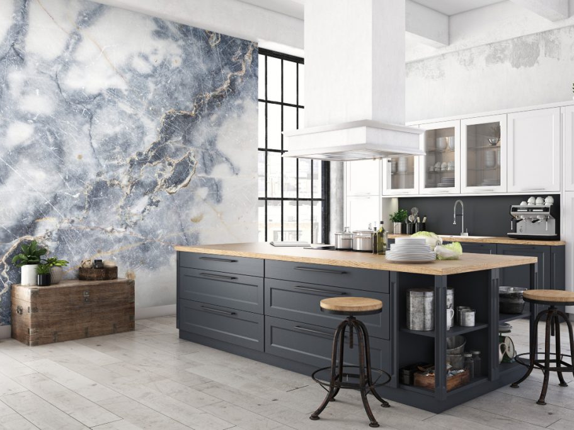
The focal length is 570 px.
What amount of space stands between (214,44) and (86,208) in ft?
7.85

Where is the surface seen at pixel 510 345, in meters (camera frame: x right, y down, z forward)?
(1.50, 0.88, 3.83)

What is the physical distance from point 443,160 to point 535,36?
1.72 meters

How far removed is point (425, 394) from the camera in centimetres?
318

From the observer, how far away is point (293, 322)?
12.9 ft

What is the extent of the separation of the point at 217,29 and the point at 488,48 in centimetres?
328

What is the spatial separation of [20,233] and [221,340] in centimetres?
210

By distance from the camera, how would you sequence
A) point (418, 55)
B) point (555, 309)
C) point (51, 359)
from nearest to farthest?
point (555, 309)
point (51, 359)
point (418, 55)

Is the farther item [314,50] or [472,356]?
[314,50]

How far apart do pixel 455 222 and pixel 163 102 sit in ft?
12.6

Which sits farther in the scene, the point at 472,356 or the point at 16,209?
the point at 16,209

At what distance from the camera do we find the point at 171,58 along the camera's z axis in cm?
607

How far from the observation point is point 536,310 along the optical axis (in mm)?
5730

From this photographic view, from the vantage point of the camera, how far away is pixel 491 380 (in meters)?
3.47

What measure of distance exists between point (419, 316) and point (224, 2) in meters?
4.52

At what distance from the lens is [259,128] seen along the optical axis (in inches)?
287

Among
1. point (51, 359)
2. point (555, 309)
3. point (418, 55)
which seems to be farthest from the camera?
point (418, 55)

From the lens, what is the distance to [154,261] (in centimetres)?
599

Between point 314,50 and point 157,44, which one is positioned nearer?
point 314,50

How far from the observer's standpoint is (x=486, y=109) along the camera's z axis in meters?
6.96

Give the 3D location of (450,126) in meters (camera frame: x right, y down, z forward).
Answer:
(1.94, -1.06, 6.77)

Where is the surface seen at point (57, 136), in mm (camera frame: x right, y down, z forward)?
(-2136, -733, 5255)

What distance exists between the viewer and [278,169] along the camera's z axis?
7468 millimetres
